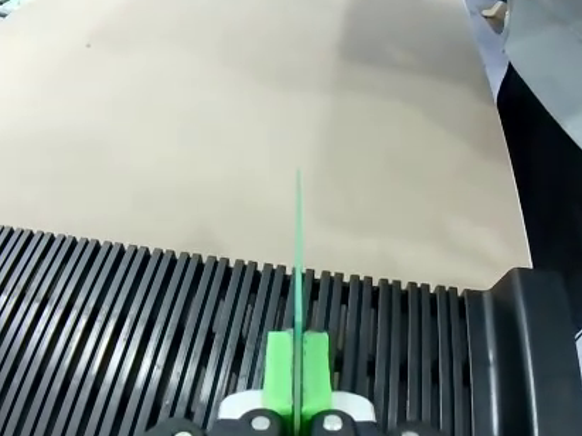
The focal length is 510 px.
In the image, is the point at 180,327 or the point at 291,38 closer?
the point at 180,327

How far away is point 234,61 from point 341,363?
0.323 m

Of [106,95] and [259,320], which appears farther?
[106,95]

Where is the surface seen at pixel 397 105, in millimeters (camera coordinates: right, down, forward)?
(90, -96, 417)

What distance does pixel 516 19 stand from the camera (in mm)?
446

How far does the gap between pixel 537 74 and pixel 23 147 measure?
459mm

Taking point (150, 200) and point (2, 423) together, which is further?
point (150, 200)

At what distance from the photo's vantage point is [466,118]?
1.345 feet

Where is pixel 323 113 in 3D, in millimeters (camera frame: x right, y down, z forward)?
(26, -84, 404)

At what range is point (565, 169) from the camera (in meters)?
0.437

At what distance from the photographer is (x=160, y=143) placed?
37.6cm

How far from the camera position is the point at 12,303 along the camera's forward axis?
24.9cm

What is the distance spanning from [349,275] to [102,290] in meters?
0.140

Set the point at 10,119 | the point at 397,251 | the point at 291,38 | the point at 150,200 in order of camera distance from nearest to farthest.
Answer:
1. the point at 397,251
2. the point at 150,200
3. the point at 10,119
4. the point at 291,38

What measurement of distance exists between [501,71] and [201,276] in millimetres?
2187

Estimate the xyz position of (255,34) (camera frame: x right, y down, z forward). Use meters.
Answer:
(-0.037, -0.191, 0.503)

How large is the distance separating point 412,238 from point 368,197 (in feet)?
0.145

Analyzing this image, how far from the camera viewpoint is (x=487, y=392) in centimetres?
22.0

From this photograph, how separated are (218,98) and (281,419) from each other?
34.9cm

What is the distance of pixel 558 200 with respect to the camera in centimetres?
45.6

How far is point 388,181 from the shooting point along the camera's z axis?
13.80 inches

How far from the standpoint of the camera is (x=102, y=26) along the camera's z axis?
52.6 centimetres

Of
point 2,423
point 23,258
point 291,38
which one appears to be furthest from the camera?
point 291,38
